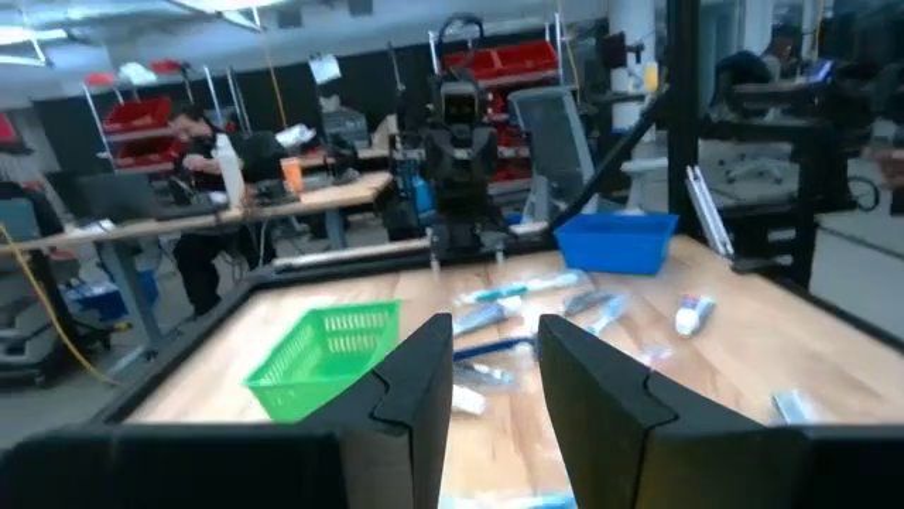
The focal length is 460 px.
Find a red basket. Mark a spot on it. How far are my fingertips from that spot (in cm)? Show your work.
Where the fingertips would meet: at (498, 338), depth ~ 11.0 cm
Red basket: at (143, 115), depth ~ 435.9 cm
Forward = object depth - fingertip depth = 435.9 - 11.0 = 424.9 cm
Right of the fingertips ~ -301.9 cm
Down from the fingertips ~ -139.9 cm
Total distance = sqrt(forward**2 + right**2 + down**2) = sqrt(424.9**2 + (-301.9)**2 + (-139.9)**2) = 539.7 cm
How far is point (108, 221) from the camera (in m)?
2.27
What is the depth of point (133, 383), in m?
0.50
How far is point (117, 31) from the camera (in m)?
4.24
